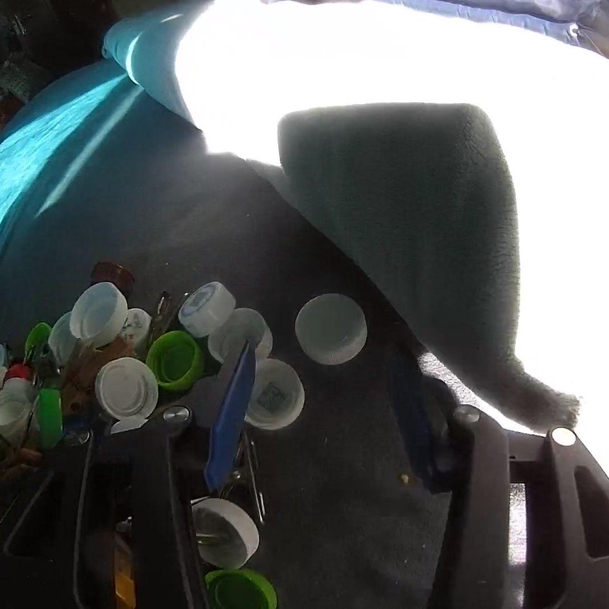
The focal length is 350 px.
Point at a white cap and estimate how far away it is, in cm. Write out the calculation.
Pixel: (332, 328)
Endpoints: (297, 340), (365, 318)
Size in pixels = √((365 − 297)² + (340 − 318)²) = 71 px
Actual size ≈ 3.2 cm
Distance = focal length × actual size / size in pixels = 350 × 3.2 / 71 = 15.8 cm
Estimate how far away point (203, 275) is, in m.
0.201
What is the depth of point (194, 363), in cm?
15.0
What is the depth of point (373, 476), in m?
0.115
